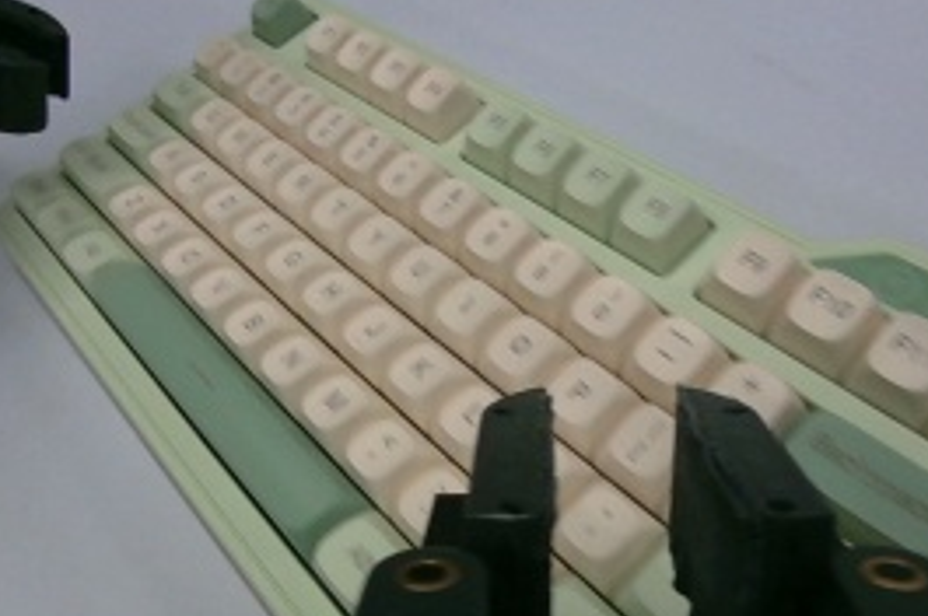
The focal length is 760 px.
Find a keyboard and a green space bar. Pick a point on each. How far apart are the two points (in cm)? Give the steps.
Keyboard: at (337, 250), depth ≈ 20.7 cm
Green space bar: at (271, 453), depth ≈ 17.2 cm
Gap across the image ≈ 5.3 cm
Depth gap = 20.7 − 17.2 = 3.5 cm
Distance = √(gap across the image² + depth gap²) = √(5.3² + 3.5²) = 6.4 cm
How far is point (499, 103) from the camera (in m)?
0.22
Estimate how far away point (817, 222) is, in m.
0.22
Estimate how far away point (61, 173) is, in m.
0.26
